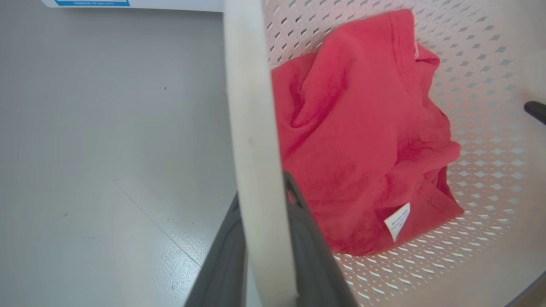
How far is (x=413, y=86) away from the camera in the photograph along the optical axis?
0.18 m

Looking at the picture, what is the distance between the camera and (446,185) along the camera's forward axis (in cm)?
19.1
